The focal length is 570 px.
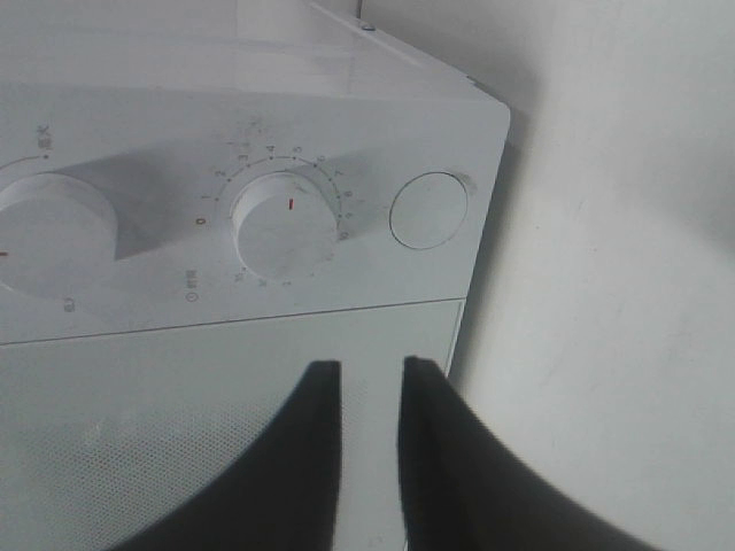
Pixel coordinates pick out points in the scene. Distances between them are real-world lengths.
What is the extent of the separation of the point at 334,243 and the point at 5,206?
105mm

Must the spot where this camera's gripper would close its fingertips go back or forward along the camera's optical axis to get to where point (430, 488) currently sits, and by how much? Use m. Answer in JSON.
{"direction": "back", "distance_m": 0.037}

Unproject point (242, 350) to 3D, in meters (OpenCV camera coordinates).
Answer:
(-0.053, 0.042, 0.246)

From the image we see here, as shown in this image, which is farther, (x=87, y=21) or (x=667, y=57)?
(x=87, y=21)

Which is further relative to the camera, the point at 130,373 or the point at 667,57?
the point at 130,373

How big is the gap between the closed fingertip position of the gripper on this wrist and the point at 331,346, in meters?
0.142

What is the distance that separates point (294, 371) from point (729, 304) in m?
0.172

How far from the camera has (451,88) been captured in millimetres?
242

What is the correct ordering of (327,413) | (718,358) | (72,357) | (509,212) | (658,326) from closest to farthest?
1. (327,413)
2. (718,358)
3. (658,326)
4. (72,357)
5. (509,212)

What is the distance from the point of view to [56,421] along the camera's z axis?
9.18 inches

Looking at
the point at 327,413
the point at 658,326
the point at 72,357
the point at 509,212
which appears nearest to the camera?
the point at 327,413

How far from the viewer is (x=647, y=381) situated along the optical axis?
0.193m

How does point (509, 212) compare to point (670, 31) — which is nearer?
point (670, 31)

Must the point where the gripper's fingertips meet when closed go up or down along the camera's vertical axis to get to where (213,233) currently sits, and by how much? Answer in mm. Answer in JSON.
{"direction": "up", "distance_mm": 38}

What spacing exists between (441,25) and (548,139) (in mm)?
123

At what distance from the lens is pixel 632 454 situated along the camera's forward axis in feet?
0.654

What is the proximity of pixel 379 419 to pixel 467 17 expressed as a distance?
0.212m

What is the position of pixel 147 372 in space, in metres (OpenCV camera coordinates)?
(-0.090, 0.049, 0.236)

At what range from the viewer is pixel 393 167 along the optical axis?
226mm

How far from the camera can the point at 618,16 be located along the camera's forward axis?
0.663 ft

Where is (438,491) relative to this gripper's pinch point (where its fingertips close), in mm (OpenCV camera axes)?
(9, 0, -45)

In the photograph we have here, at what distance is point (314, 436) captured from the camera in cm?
8.6

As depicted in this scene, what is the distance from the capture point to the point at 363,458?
306 mm

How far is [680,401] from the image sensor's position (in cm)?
18.0

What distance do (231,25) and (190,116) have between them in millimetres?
142

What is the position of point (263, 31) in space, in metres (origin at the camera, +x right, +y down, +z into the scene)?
(-0.055, -0.118, 0.307)

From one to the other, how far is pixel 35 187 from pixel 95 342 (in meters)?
0.071
